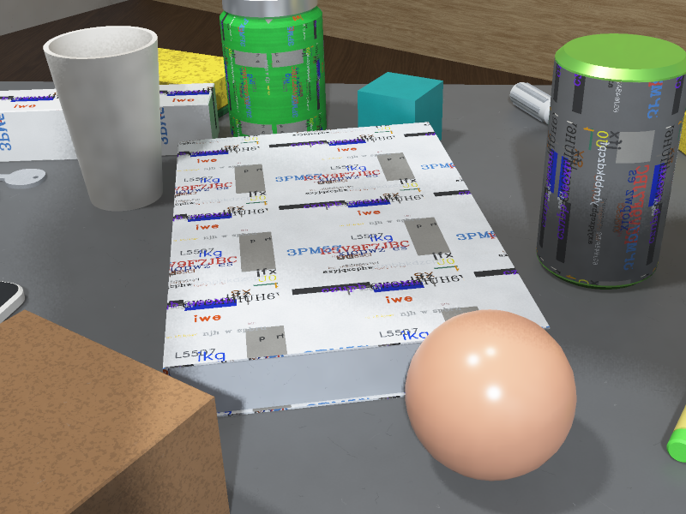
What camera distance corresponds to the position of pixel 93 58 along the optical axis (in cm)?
50.9

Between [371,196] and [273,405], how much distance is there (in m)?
0.160

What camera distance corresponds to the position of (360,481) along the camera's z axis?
35.6 cm

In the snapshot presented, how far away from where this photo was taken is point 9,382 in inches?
12.63

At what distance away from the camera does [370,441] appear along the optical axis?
0.376m

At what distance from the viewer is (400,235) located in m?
0.469

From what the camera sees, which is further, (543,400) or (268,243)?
(268,243)

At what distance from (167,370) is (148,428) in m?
0.081

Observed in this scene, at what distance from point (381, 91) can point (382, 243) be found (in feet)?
0.629

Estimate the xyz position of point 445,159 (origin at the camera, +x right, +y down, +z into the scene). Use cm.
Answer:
(6.4, -6.1, 55.1)

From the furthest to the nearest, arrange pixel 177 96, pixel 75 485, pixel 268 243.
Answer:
pixel 177 96
pixel 268 243
pixel 75 485

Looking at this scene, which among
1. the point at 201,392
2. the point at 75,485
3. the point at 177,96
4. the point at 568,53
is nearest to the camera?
the point at 75,485

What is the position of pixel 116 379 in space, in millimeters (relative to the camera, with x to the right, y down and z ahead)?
(-82, 44, 321)

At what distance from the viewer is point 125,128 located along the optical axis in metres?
0.539

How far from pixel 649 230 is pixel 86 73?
12.88 inches

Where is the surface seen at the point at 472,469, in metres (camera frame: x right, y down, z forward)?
(0.049, 0.080, 0.330)

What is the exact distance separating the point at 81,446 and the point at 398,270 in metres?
0.194

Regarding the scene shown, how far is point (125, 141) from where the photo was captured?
0.543 meters

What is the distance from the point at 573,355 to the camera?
425 mm

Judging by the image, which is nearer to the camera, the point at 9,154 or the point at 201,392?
the point at 201,392

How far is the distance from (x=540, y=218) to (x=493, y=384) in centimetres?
18.9

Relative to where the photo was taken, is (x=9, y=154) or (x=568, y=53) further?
(x=9, y=154)

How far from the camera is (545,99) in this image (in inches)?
26.32
